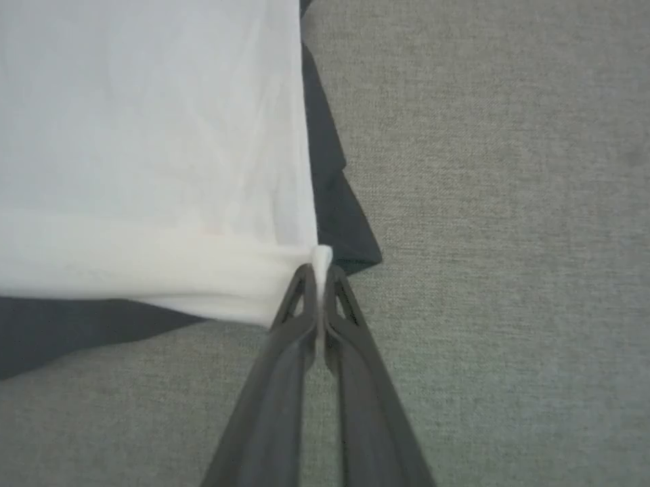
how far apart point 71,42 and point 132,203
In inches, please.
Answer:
Measured point to point, point 71,42 and point 132,203 are 3.4 inches apart.
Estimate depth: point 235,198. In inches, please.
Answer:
The camera is separated from point 235,198 by 5.2 inches.
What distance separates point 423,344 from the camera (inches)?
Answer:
In camera coordinates, point 423,344 has a depth of 5.0 inches.
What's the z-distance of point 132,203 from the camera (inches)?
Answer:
Point 132,203 lies at roughly 5.3 inches from the camera.
